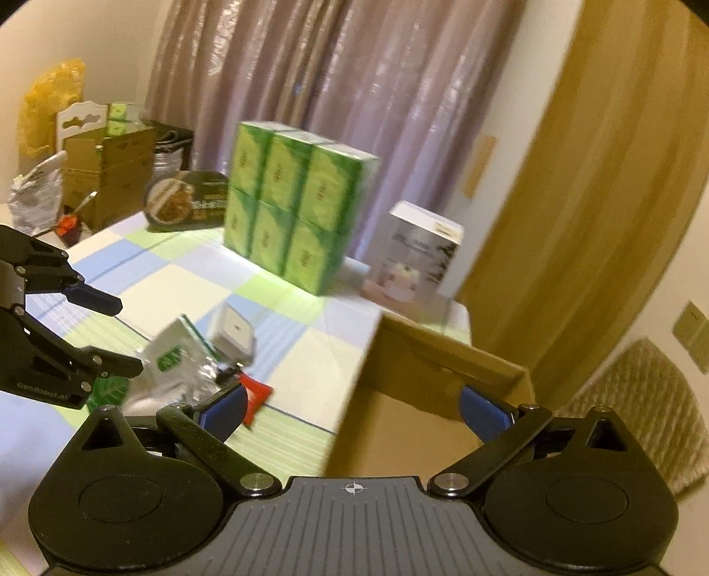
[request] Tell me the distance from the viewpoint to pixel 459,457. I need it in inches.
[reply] 15.7 inches
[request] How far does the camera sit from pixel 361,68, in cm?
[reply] 120.4 centimetres
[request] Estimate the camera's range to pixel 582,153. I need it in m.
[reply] 0.518 metres
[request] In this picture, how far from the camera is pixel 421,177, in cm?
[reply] 136.2 centimetres
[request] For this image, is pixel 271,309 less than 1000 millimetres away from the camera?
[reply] yes
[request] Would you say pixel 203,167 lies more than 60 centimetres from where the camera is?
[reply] yes
